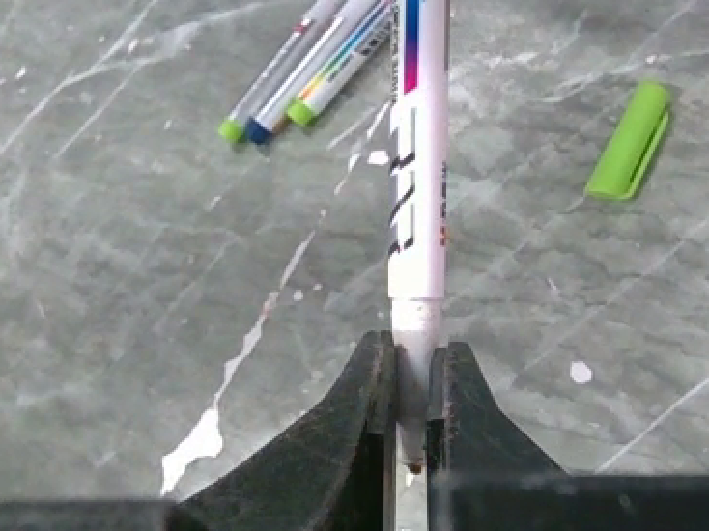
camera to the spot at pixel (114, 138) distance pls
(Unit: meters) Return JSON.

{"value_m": 0.386}

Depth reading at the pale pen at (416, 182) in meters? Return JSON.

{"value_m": 0.145}

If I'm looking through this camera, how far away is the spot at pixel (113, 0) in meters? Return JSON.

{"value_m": 0.408}

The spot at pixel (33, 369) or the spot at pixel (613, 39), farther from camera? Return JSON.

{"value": "spot at pixel (33, 369)"}

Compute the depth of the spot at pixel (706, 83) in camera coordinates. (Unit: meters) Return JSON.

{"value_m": 0.267}

